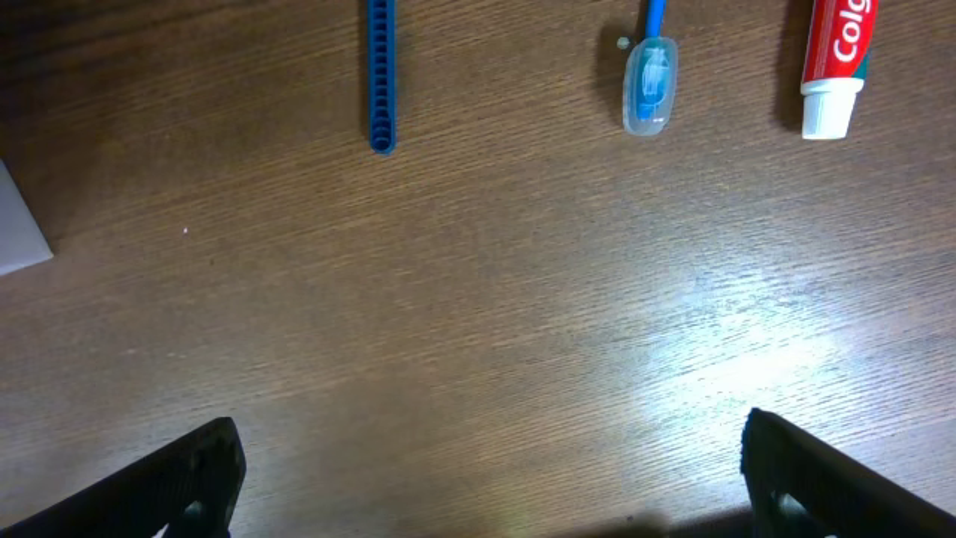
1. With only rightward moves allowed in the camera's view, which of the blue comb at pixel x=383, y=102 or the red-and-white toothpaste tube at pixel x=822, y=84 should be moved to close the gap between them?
The blue comb
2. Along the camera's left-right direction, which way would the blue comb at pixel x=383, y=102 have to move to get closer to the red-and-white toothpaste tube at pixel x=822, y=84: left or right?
Right
